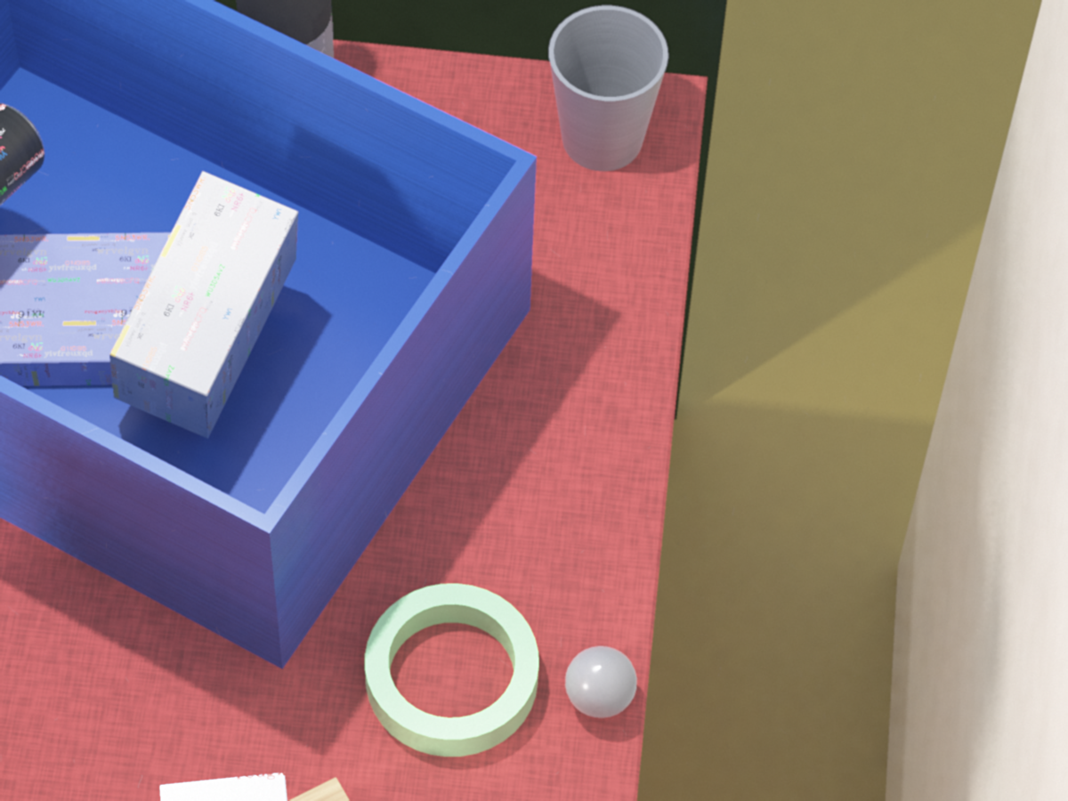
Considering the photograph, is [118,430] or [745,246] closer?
[118,430]

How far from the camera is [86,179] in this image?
6.952 ft

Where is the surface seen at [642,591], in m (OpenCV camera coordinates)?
(0.066, 0.117, 1.973)

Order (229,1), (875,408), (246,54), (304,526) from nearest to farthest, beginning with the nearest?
(304,526) → (246,54) → (229,1) → (875,408)

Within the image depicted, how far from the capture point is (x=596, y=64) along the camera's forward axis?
6.978 feet

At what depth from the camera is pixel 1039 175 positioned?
200.2 cm

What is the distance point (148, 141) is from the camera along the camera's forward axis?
213.6 centimetres

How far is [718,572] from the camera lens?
274.6 cm

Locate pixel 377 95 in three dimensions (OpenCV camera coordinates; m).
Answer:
(-0.095, -0.185, 1.956)

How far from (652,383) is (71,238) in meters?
0.383

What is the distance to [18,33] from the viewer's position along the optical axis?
2130 mm

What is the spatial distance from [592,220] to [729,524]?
705mm

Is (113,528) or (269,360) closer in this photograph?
(113,528)

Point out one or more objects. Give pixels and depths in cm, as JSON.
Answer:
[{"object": "ball", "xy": [601, 682], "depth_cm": 189.6}]

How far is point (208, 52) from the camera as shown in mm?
2021

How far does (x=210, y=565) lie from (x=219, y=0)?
64.4 centimetres

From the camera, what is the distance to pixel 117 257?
2053 mm

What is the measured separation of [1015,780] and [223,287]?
1.826 ft
